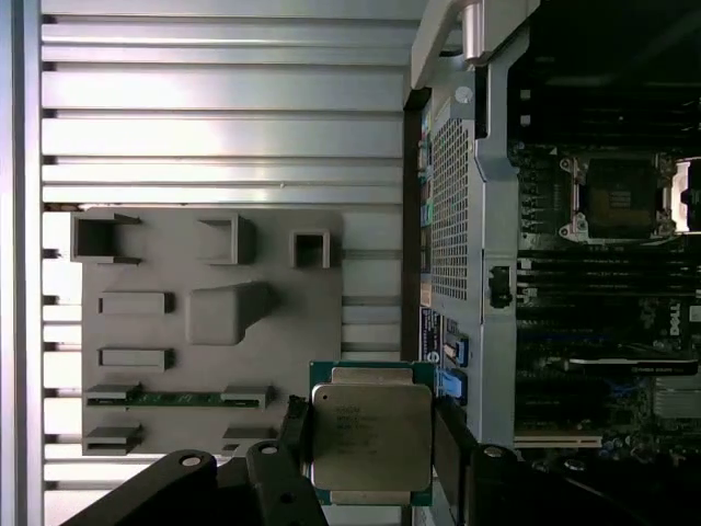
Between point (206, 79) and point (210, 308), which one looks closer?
point (210, 308)

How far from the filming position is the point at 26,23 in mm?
361

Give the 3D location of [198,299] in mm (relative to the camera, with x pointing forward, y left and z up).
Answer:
(224, 77, -15)

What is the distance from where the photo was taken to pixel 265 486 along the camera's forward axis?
0.09 m

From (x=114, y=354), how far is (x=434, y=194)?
28.3cm

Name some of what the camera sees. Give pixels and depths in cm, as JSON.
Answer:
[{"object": "socket", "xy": [616, 197], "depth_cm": 35.6}, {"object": "cpu", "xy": [371, 435], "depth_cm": 15.2}]

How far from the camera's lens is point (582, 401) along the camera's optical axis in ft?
1.17

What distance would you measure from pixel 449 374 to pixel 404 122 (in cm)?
20.9

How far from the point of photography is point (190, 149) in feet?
1.20

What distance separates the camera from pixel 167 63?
36.4 centimetres

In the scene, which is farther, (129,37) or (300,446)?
(129,37)

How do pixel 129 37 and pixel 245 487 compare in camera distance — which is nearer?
pixel 245 487

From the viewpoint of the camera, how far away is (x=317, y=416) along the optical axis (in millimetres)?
152

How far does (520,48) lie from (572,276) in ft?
0.67

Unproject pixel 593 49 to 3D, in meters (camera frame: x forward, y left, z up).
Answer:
(0.306, -0.174, 0.158)

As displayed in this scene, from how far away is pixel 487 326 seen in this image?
204 mm

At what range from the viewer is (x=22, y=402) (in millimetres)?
365

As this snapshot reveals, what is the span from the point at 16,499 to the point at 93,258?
0.23 metres
